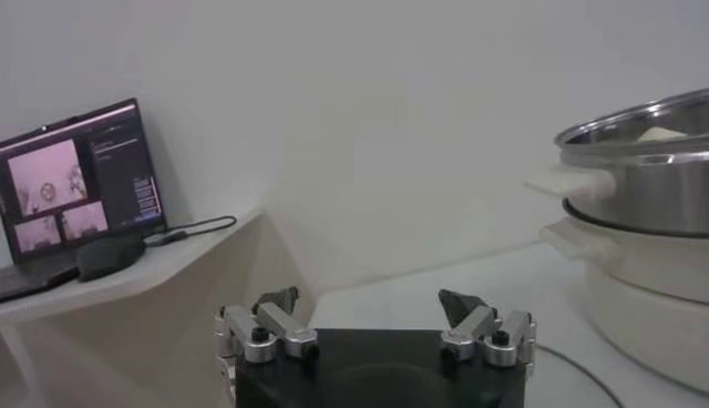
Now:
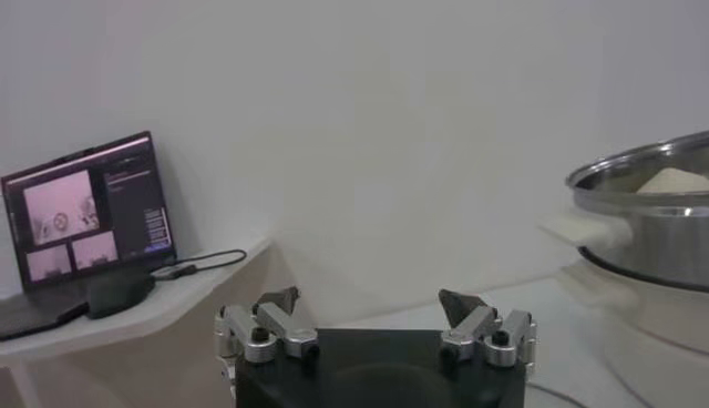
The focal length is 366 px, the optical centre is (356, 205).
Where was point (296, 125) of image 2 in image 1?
[285, 91]
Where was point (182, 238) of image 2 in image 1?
[172, 207]
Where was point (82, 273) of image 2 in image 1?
[72, 243]
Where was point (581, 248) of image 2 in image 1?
[564, 203]
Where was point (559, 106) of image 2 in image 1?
[551, 71]
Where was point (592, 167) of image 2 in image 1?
[580, 128]
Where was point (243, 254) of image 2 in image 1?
[233, 220]
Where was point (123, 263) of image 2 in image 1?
[113, 233]
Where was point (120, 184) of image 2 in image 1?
[107, 153]
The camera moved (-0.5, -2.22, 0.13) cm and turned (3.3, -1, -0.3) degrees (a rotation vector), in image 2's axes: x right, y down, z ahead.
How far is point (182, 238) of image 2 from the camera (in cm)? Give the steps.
In image 1: (172, 207)
Lens distortion: small
Without the rotation = (172, 207) rotated by (-3.3, 1, 0.3) degrees = (180, 227)
Parallax in y = 227 - 238 = -11 px
Pixels from centre = 227 - 205 = 22 px
Depth = (focal length * move down - pixels from centre * move ahead) / parallax = (366 * (-2.22) - 22 * 0.13) / (-11) = (-812.52 - 2.86) / (-11) = -815.38 / (-11) = 74.1 cm
